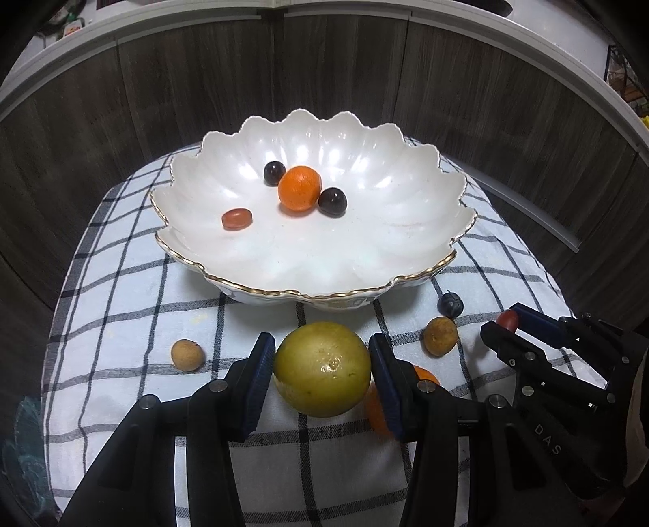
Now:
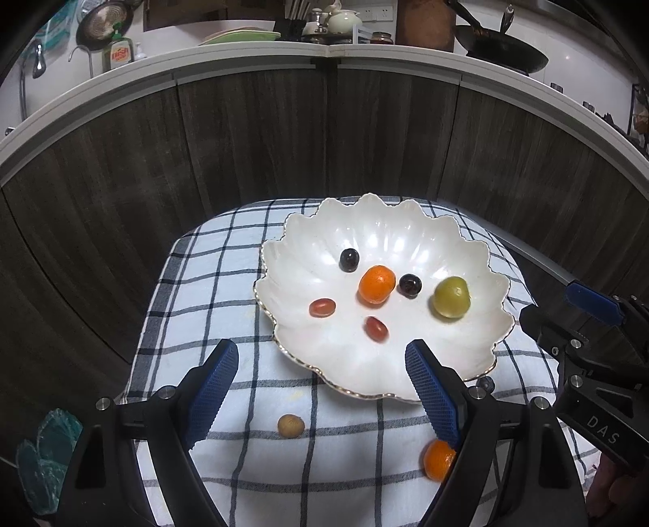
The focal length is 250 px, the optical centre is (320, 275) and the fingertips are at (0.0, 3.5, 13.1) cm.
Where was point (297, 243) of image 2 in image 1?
[215, 160]
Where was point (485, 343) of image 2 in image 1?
[441, 244]
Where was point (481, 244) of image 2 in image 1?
[429, 148]
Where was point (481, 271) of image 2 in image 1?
[430, 174]
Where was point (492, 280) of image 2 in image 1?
[445, 180]
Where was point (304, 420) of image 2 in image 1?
[205, 347]
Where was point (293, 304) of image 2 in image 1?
[204, 218]
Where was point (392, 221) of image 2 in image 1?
[325, 132]
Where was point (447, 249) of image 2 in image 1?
[390, 156]
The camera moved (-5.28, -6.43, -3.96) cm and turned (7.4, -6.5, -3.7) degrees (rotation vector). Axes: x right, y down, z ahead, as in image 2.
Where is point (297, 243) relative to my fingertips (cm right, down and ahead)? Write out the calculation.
Same point in image 1: (215, 160)
Lens distortion: too large to triangulate
Depth by eye ≈ 30.7 cm
Right of the camera = (x − centre x) × depth ÷ focal length = (297 − 320) × 30.7 ÷ 250 = -2.8 cm
Down from the camera = (y − centre y) × depth ÷ focal length = (243 − 275) × 30.7 ÷ 250 = -3.9 cm
Offset = (right, down, depth) − fingertips = (-2.8, -3.9, 30.7) − (0.0, 3.5, 13.1) = (-2.8, -7.4, 17.6) cm
Is that point where the fingertips would close? no
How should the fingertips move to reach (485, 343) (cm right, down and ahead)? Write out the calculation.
Same point in image 1: (441, 244)
Lens distortion: too large to triangulate
Depth by eye ≈ 20.3 cm
Right of the camera ≈ 16.5 cm
Down from the camera ≈ 6.8 cm
Offset = (right, down, depth) − fingertips = (16.5, 6.8, 20.3) − (0.0, 3.5, 13.1) = (16.5, 3.3, 7.2) cm
Is that point where the fingertips would close? no
